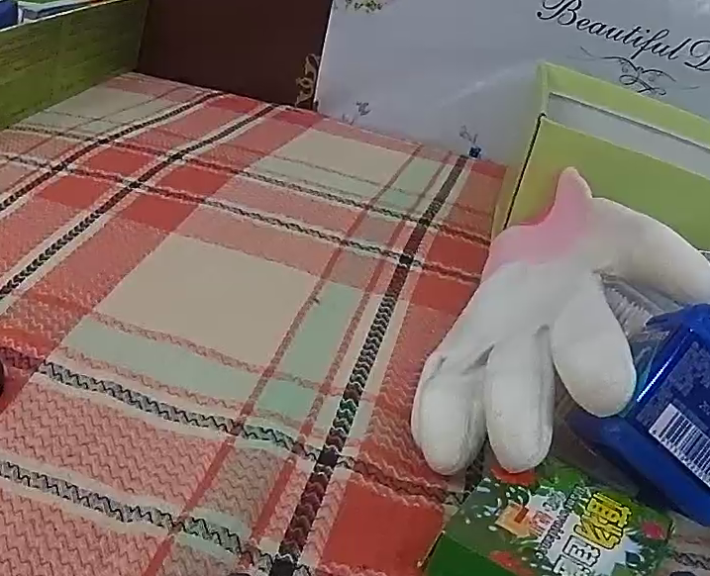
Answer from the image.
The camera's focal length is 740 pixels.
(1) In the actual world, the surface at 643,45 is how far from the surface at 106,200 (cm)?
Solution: About 39.9 centimeters apart.
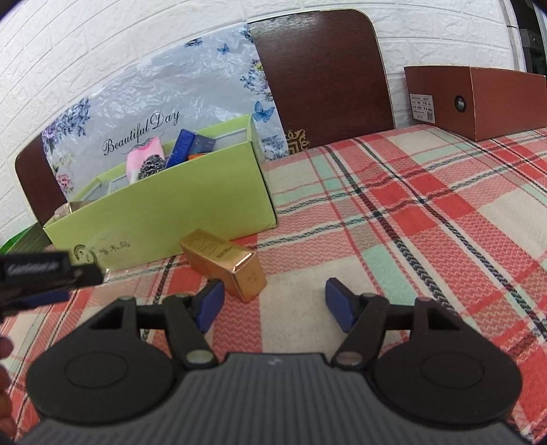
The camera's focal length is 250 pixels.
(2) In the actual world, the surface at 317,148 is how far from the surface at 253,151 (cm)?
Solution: About 22.5 centimeters apart.
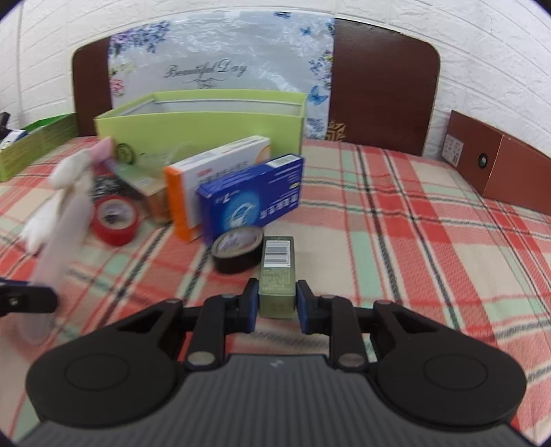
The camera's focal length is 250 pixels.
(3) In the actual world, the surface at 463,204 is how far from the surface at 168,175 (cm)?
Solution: About 37.0 centimeters apart.
